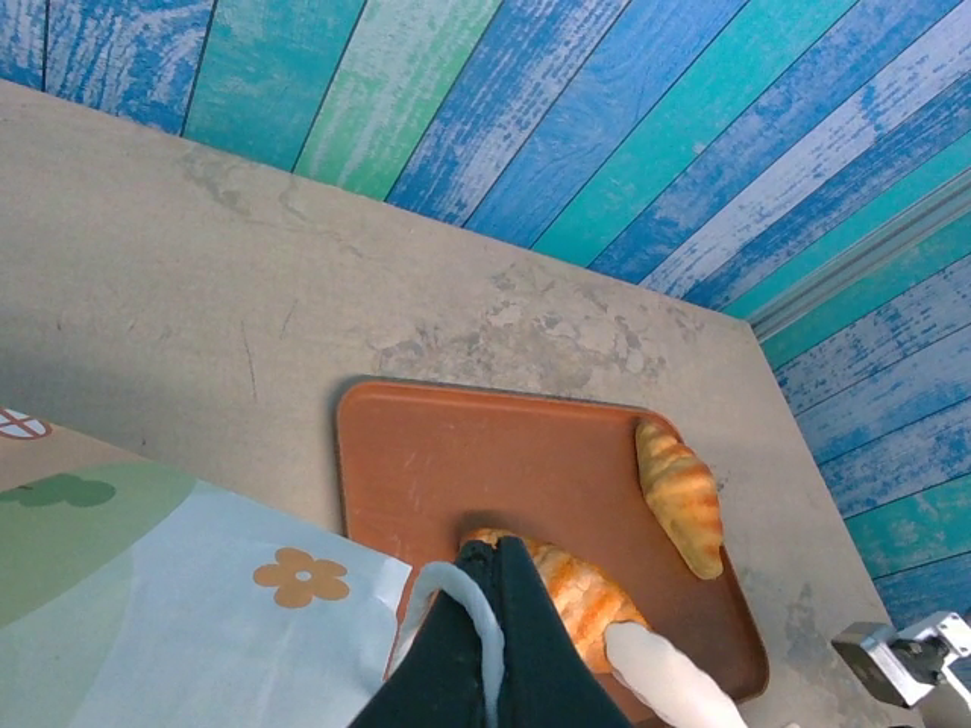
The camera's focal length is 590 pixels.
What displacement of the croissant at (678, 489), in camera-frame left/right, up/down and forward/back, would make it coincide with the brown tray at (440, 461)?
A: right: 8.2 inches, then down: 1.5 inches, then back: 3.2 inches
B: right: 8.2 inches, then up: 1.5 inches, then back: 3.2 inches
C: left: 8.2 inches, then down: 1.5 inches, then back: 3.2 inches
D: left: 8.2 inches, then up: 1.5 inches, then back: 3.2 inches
D

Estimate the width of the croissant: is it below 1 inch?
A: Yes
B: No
B

